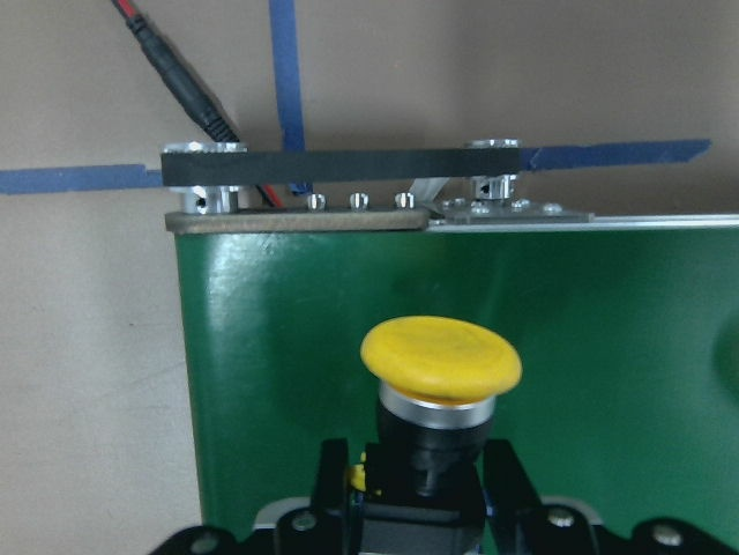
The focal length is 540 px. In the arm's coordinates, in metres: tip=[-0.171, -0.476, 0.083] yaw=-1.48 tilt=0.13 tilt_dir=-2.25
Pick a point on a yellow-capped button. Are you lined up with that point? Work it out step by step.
Yellow-capped button: at (447, 361)
Going straight down, the gripper lands at: (414, 471)
Error right in the picture ≈ 0.005 m
Error up in the picture ≈ 0.043 m
Picture right, in the arm's axes = (cos(yaw), sin(yaw)) = (cos(-1.48), sin(-1.48)) = (0.091, -0.996)
Picture up, in the arm's axes = (-sin(yaw), cos(yaw)) = (0.996, 0.091)
Move = error right × picture right + error up × picture up = 0.005 × (0.091, -0.996) + 0.043 × (0.996, 0.091) = (0.043, -0.001) m
Goal = tip + move = (-0.171, -0.476) + (0.043, -0.001) = (-0.128, -0.477) m
Distance to move = √(0.043² + (-0.001)²) = 0.043 m
Lined up (within 0.02 m)? 0.043 ≥ 0.02, so no
